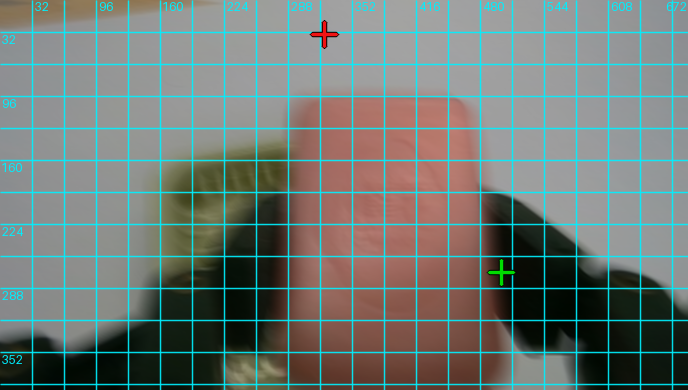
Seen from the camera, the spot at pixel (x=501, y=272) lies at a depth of 8 centimeters.
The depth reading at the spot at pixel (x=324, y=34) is 29 centimeters.
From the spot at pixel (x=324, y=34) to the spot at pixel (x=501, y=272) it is 26 centimeters.
